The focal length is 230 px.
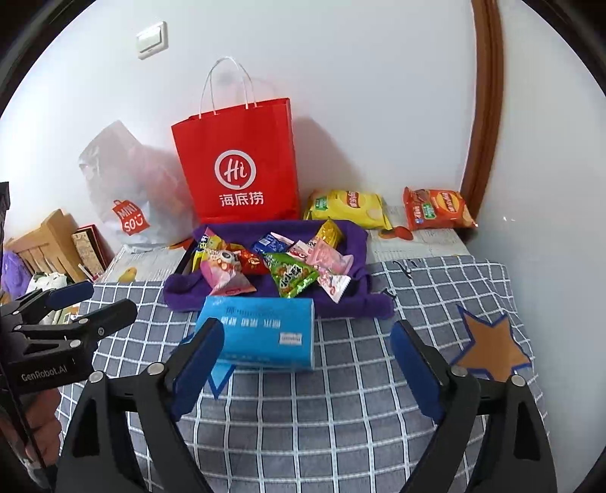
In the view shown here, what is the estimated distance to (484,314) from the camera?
0.313m

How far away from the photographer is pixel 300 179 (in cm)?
54.5

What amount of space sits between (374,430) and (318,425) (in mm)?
68

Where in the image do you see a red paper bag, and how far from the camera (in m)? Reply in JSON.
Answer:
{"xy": [239, 167], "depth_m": 0.404}

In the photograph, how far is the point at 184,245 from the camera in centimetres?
49.7

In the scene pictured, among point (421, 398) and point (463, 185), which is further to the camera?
point (463, 185)

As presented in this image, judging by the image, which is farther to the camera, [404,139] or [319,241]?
[404,139]

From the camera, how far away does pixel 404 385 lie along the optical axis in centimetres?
25.2

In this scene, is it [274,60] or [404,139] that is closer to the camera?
[274,60]

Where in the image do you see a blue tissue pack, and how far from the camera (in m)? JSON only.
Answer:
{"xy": [261, 334], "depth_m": 0.263}

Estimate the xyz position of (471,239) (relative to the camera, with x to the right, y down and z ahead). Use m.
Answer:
(0.484, -0.055, 0.564)

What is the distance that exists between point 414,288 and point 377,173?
1.012ft

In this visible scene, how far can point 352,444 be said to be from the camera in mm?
201

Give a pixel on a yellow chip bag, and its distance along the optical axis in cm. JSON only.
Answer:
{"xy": [347, 205], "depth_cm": 49.8}

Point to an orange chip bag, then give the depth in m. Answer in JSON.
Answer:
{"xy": [436, 209], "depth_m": 0.490}

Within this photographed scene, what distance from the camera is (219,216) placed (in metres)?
0.482

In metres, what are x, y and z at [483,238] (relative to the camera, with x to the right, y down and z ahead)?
(0.486, -0.054, 0.507)

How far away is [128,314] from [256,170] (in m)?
0.352

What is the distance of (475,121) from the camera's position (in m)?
0.402

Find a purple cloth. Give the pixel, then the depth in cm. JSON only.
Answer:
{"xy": [364, 300], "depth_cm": 31.9}

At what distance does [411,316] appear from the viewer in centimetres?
32.8

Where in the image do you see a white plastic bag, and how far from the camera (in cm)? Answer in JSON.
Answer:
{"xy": [125, 190], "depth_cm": 35.6}

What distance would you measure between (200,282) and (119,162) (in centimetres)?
29.8
